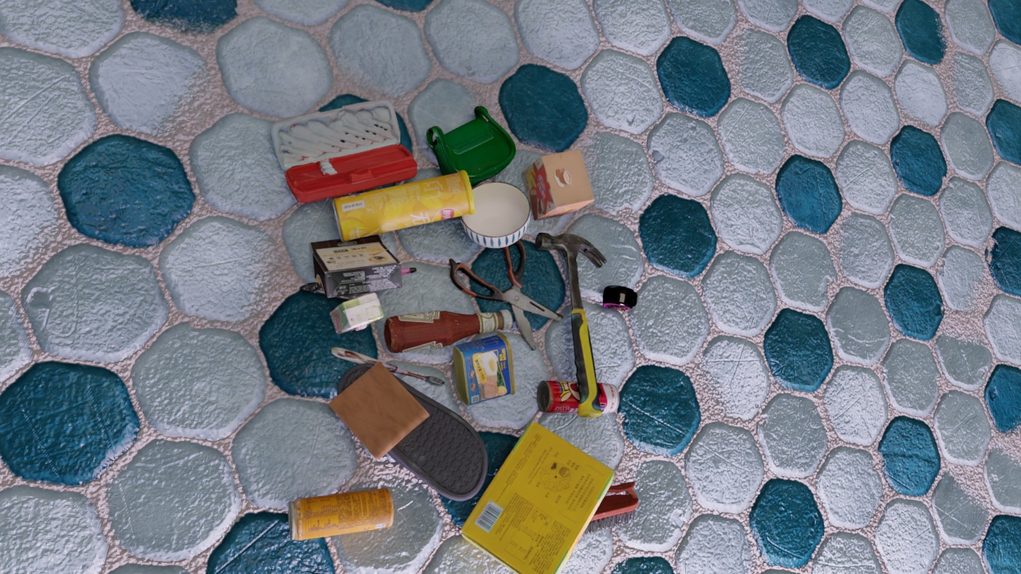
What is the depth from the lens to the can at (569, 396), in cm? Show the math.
Opposite edges: (536, 397), (619, 397)
Physical size parallel to the image plane ≈ 14.0 cm
Size in the image = 619 − 536 = 83 px
Focal length ≈ 730 px
Distance = focal length × physical size / size in the image = 730 × 14.0 / 83 = 123.1 cm
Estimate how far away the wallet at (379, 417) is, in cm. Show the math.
Opposite edges: (354, 381), (404, 438)
Physical size parallel to the image plane ≈ 11.1 cm
Size in the image = √((404 − 354)² + (438 − 381)²) = 76 px
Distance = focal length × physical size / size in the image = 730 × 11.1 / 76 = 106.6 cm
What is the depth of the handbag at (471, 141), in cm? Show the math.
Opposite edges: (439, 168), (511, 135)
Physical size parallel to the image plane ≈ 13.2 cm
Size in the image = √((511 − 439)² + (168 − 135)²) = 79 px
Distance = focal length × physical size / size in the image = 730 × 13.2 / 79 = 122.0 cm
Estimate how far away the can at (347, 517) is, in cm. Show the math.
Opposite edges: (289, 520), (393, 507)
Physical size parallel to the image plane ≈ 15.4 cm
Size in the image = √((393 − 289)² + (520 − 507)²) = 105 px
Distance = focal length × physical size / size in the image = 730 × 15.4 / 105 = 107.1 cm
